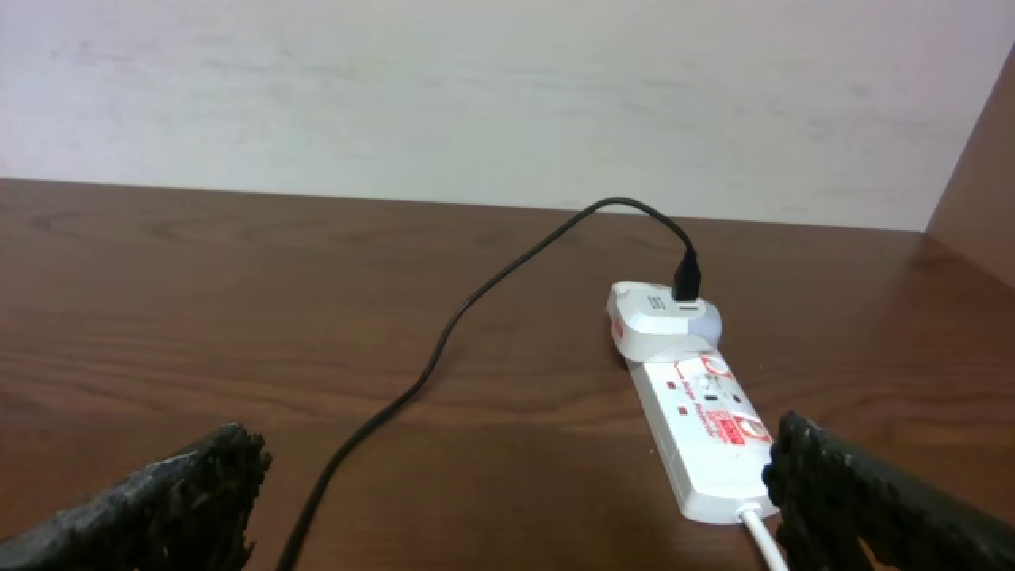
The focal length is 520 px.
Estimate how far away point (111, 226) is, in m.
0.526
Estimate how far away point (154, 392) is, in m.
0.331
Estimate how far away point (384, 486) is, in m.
0.282
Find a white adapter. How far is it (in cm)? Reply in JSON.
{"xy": [714, 438], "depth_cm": 29.0}
